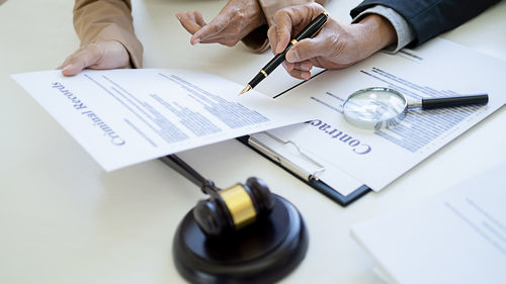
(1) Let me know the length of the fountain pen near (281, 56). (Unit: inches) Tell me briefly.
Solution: around 5.6 in
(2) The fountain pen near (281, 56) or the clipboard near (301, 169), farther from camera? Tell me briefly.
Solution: The fountain pen is farther.
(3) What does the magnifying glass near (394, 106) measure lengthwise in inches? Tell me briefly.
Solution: I'd guess 6.2 in.
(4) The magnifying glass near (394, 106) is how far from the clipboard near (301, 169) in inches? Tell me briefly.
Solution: Approximately 5.5 in.
